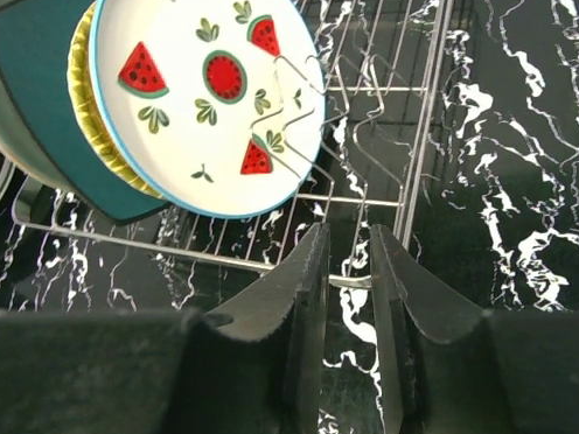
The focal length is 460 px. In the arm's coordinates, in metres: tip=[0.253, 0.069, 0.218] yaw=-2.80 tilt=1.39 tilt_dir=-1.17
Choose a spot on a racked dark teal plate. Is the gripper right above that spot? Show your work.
Racked dark teal plate: at (28, 32)
Where the gripper would land: (440, 340)
Offset right in the image ≈ -0.242 m
Offset up in the image ≈ 0.189 m
Image right, in the arm's axes = (cos(yaw), sin(yaw)) = (cos(-2.80), sin(-2.80)) = (-0.942, -0.335)
Image up, in the arm's axes = (-sin(yaw), cos(yaw)) = (0.335, -0.942)
Move = offset right × image right + offset up × image up = -0.242 × (-0.942, -0.335) + 0.189 × (0.335, -0.942) = (0.291, -0.097) m
Target = tip + move = (0.253, 0.069) + (0.291, -0.097) = (0.544, -0.028) m
Length of the move = √(0.291² + (-0.097)²) = 0.307 m
Lined up (within 0.02 m)? 0.307 ≥ 0.02, so no
